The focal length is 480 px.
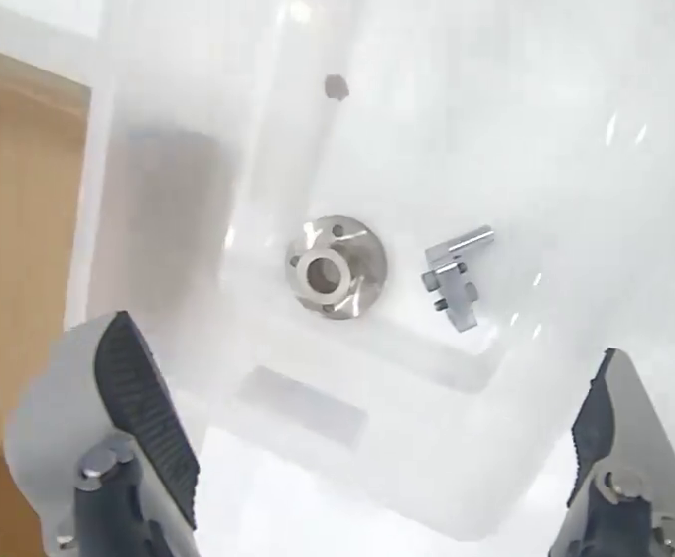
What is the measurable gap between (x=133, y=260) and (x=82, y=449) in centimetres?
15.3

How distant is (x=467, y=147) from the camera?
8.87 inches

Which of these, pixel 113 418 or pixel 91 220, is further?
pixel 91 220

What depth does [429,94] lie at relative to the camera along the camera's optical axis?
0.737 ft

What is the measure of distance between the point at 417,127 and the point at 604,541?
0.195 m

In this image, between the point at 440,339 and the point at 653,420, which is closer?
the point at 653,420

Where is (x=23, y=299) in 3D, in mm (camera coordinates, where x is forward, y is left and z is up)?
(320, 215, -14)

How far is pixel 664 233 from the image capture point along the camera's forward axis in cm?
21.0

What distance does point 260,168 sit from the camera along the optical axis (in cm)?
25.5

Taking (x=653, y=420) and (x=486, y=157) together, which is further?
(x=486, y=157)

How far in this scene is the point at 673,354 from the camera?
21.2cm

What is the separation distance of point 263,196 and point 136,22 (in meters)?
0.101

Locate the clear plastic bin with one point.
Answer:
[510,53]

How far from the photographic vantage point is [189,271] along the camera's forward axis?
0.897 ft

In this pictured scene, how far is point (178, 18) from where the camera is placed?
193 millimetres

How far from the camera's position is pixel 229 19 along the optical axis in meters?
0.225

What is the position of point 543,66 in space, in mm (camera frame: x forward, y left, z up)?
(209, -88, 90)

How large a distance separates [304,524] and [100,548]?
0.904 ft
